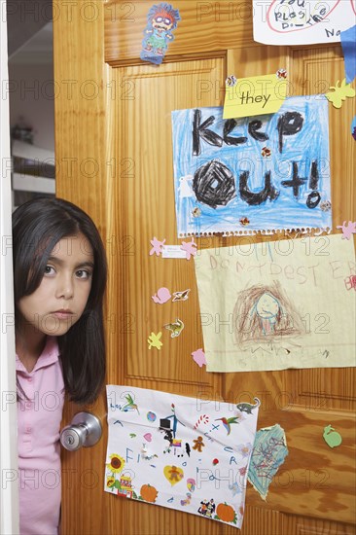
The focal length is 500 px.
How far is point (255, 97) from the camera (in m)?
0.92
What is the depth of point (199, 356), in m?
1.00
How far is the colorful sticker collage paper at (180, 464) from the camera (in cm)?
102.5
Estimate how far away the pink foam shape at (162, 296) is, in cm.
102.5
